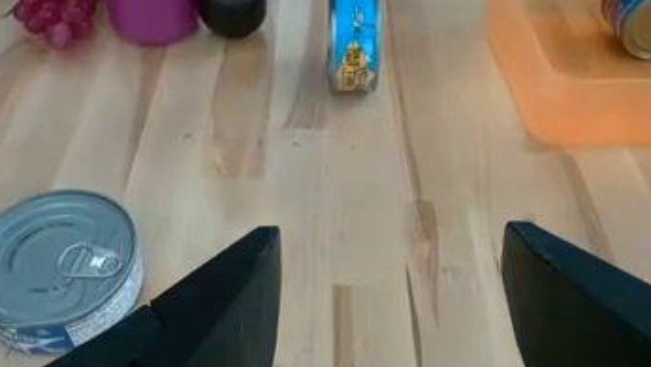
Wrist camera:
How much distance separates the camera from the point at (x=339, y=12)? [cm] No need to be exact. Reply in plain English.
Depth: 41 cm.
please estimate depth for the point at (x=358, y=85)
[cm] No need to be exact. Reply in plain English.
That's 44 cm.
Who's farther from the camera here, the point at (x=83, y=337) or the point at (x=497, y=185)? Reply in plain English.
The more distant is the point at (x=497, y=185).
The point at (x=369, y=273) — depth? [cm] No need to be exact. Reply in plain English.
The point at (x=369, y=273) sits about 36 cm away.
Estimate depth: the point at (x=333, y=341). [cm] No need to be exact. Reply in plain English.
Approximately 33 cm.
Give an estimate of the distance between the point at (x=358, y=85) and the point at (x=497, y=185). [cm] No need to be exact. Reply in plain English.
Looks like 12 cm.
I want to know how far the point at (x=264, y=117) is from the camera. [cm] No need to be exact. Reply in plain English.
The depth is 44 cm.
